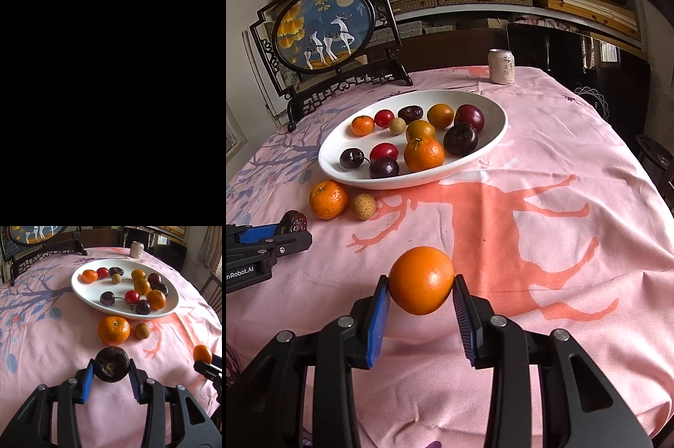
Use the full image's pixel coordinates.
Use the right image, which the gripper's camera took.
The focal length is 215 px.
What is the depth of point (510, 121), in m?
0.276
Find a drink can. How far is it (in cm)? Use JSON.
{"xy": [501, 66], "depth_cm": 37.3}
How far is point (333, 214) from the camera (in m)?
0.209
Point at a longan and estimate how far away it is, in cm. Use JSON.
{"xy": [364, 206], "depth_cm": 19.6}
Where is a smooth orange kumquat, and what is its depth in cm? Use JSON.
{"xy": [422, 279], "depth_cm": 10.7}
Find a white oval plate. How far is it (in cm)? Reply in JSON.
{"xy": [496, 132], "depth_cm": 21.8}
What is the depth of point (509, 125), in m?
0.268
